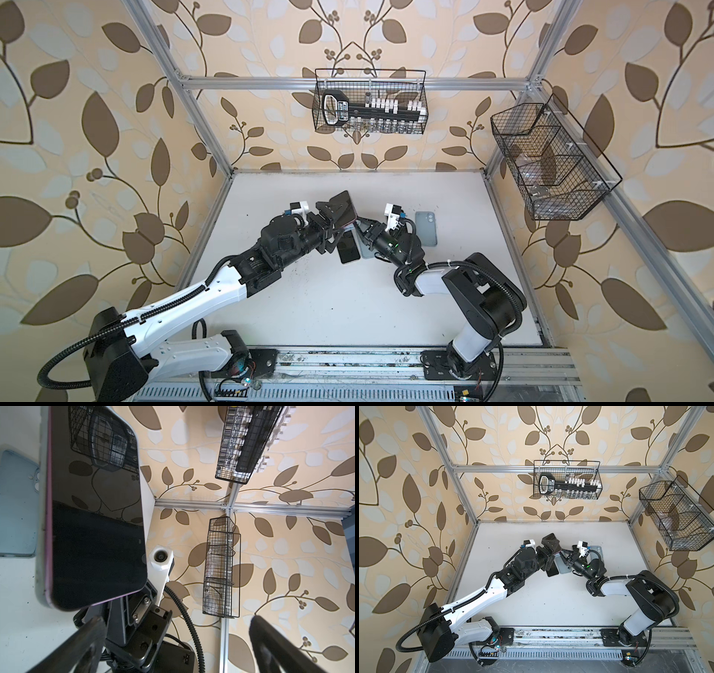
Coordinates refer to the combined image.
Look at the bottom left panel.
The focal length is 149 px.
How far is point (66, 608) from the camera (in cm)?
8.0
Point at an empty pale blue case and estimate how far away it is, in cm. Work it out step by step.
Position in the image: (9, 505)
Edge pixels: (6, 556), (15, 452)
Span in pixels = √((15 − 6)² + (556 − 452)²) = 104 px
True span ≈ 15.1 cm
Depth = focal length × true span / span in pixels = 149 × 15.1 / 104 = 21.6 cm
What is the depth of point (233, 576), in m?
0.686
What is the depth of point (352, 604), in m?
0.598
